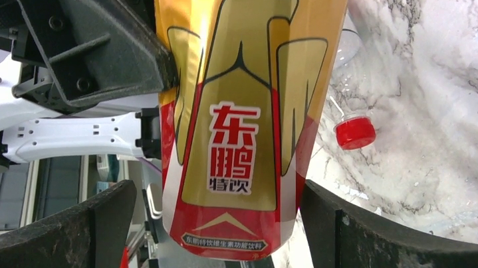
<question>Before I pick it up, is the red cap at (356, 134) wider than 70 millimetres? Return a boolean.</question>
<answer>false</answer>
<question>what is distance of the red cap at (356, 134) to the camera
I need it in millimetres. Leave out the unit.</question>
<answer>246</answer>
